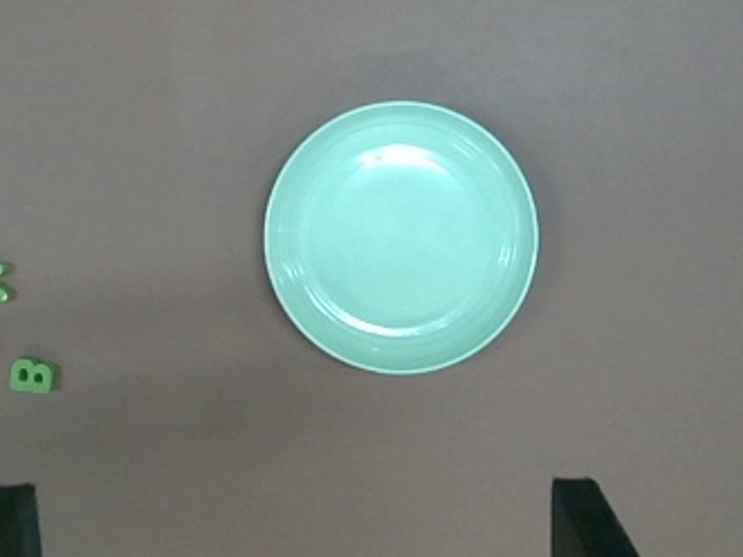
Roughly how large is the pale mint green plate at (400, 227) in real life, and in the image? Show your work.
Real span ≈ 19.7 cm
Opposite edges: (265, 238), (537, 238)
Span in pixels = 537 - 265 = 272 px
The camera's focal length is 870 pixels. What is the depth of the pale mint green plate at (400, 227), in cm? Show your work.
Depth = focal length · real span / span in pixels = 870 · 19.7 / 272 = 63.0 cm
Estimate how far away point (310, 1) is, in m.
0.645
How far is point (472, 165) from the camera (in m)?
0.641
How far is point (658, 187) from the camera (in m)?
0.645
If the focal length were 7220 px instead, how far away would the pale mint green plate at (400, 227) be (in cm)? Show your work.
Depth = focal length · real span / span in pixels = 7220 · 19.7 / 272 = 522.9 cm
